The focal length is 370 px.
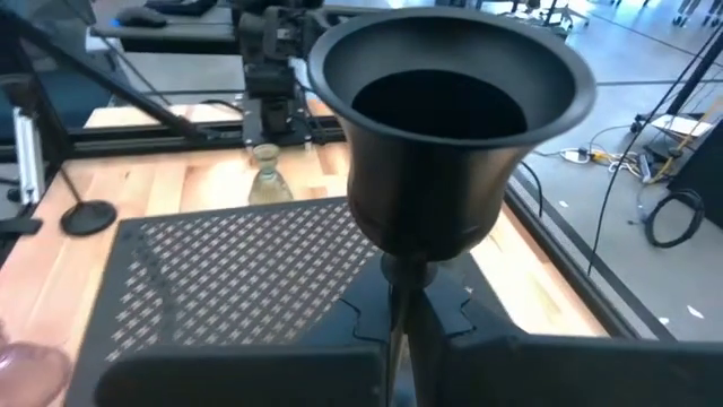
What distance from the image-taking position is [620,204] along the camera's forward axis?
2.074 metres

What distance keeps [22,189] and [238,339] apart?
507mm

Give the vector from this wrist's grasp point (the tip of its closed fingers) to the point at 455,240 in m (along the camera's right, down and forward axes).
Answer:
(0.008, -0.012, -0.038)

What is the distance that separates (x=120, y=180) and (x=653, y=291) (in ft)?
6.626

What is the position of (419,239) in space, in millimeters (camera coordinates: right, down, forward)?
(12, 6, 70)

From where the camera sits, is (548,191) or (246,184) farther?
(548,191)

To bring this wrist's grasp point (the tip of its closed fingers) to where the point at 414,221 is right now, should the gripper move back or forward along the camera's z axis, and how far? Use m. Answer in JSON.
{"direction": "back", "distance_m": 0.042}

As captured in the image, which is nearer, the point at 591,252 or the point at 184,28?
the point at 184,28

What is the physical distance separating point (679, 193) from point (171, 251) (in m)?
2.328

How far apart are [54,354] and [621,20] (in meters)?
6.412

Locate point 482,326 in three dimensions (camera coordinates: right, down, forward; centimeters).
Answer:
(2.2, 2.1, 6.4)

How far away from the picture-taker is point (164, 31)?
0.956m

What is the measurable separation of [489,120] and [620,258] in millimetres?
2092

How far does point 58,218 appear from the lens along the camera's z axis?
20.50 inches

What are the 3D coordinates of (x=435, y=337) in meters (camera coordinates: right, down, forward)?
(0.014, 0.024, 0.067)

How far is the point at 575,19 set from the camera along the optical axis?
481.0cm

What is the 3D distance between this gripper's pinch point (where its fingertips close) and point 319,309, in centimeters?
20.0

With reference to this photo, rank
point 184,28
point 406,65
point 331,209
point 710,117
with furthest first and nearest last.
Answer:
1. point 710,117
2. point 184,28
3. point 331,209
4. point 406,65

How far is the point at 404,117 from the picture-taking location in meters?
0.086

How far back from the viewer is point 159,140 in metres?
0.656

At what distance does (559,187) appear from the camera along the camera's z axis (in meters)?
2.151

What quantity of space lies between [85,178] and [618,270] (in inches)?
79.04

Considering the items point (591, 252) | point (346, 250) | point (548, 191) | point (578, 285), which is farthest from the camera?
point (548, 191)

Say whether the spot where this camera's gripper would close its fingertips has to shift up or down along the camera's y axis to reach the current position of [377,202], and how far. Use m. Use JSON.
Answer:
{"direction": "up", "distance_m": 0.019}

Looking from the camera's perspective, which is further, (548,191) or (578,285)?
(548,191)

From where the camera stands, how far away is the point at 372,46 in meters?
0.077

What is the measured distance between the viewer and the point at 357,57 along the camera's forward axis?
0.248 ft
